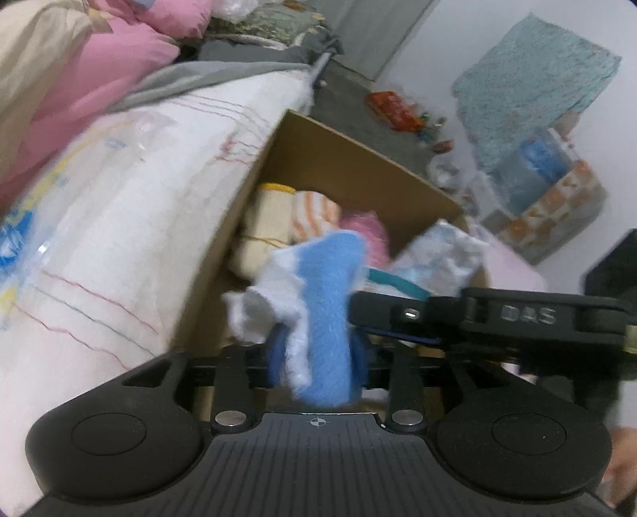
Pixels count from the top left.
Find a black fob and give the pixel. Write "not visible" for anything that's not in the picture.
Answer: not visible
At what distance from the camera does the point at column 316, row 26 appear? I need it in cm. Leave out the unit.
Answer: 66.9
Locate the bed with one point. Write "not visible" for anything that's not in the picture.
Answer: column 131, row 223
